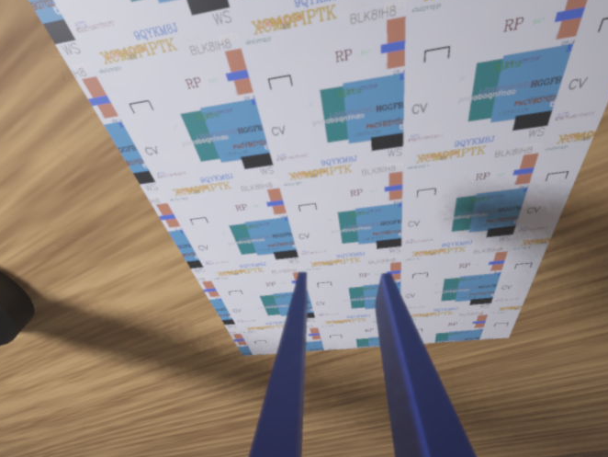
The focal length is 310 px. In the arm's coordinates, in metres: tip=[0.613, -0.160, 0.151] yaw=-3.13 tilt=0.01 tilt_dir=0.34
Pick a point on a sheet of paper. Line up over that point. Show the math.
Sheet of paper: pixel (352, 142)
Going straight down, the gripper lands at: (336, 172)
Error right in the picture ≈ 0.006 m
Error up in the picture ≈ 0.015 m
Picture right, in the arm's axes = (cos(yaw), sin(yaw)) = (cos(-3.13), sin(-3.13)) = (-1.000, -0.012)
Picture up, in the arm's axes = (-sin(yaw), cos(yaw)) = (0.012, -1.000)
Move = error right · picture right + error up · picture up = 0.006 · (-1.000, -0.012) + 0.015 · (0.012, -1.000) = (-0.006, -0.015) m
New position = tip + move = (0.613, -0.160) + (-0.006, -0.015) = (0.607, -0.175) m
Distance to move = √((-0.006)² + (-0.015)²) = 0.016 m
Lined up before moving (within 0.02 m)? 0.016 < 0.02, so yes
